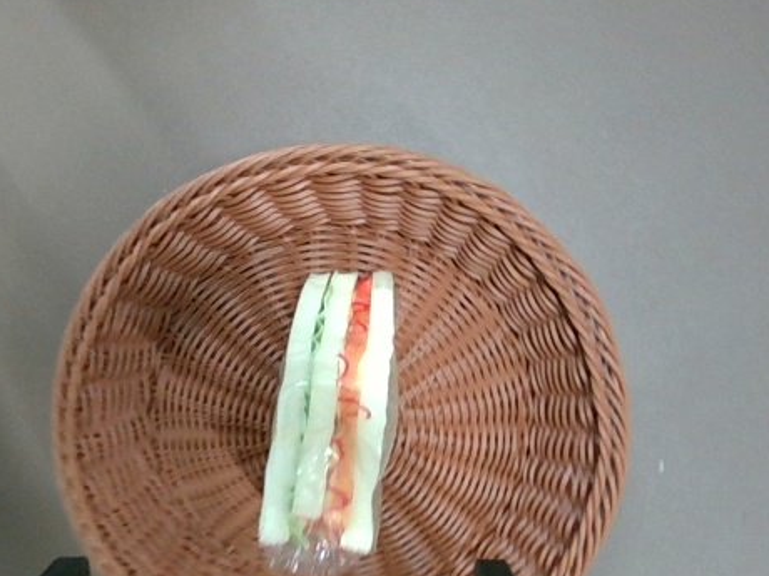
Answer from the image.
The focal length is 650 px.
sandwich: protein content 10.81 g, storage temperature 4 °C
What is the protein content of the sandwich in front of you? The sandwich's protein content is 10.81 g.
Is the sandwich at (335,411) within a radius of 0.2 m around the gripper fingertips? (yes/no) Yes.
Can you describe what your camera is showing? A wrapped sandwich with white bread, something green and a red and orange filling lies in a round brown woven basket on a plain grey surface.
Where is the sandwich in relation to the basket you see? The sandwich is inside the basket.
